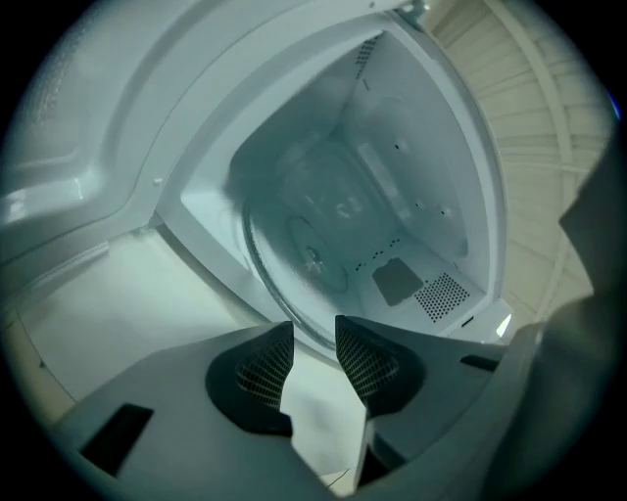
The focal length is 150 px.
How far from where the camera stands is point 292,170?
29.5 cm

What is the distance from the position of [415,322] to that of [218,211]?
275 millimetres

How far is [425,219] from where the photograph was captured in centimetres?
23.5

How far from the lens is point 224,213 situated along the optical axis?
0.113 m

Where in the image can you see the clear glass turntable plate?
(314, 245)

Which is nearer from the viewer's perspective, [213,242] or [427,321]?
[213,242]

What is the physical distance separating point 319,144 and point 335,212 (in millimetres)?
154

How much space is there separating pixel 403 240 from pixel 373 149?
21.8 cm

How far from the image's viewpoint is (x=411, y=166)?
17.5 centimetres

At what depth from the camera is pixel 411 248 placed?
0.958 ft

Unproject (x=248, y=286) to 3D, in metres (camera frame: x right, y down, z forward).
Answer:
(-0.051, 0.029, 0.106)

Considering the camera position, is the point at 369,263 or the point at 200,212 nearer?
the point at 200,212

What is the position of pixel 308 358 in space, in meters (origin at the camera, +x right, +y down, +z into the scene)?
(-0.008, 0.133, 0.155)

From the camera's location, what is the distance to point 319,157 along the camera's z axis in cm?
28.6

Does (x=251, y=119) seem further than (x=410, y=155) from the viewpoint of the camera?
No

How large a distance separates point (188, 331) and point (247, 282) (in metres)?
0.057

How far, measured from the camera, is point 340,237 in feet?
1.202

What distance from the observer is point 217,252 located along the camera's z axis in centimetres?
9.3
